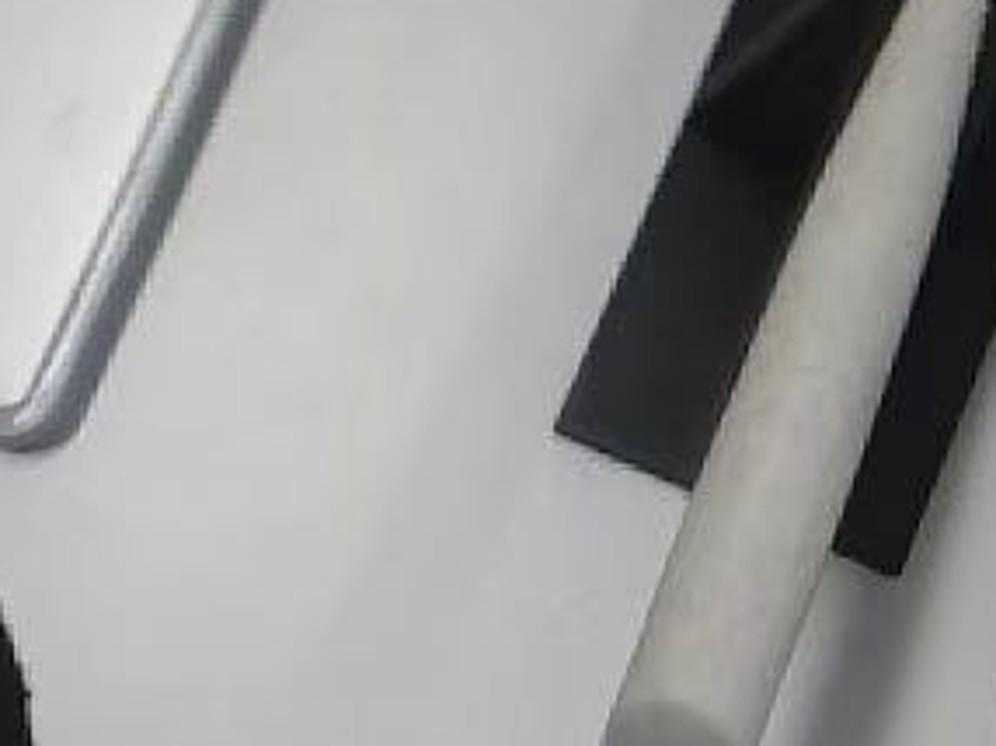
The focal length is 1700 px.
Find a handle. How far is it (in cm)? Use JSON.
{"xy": [771, 493], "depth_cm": 21.6}
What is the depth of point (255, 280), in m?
0.374
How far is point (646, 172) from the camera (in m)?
0.376
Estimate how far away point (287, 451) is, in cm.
36.8
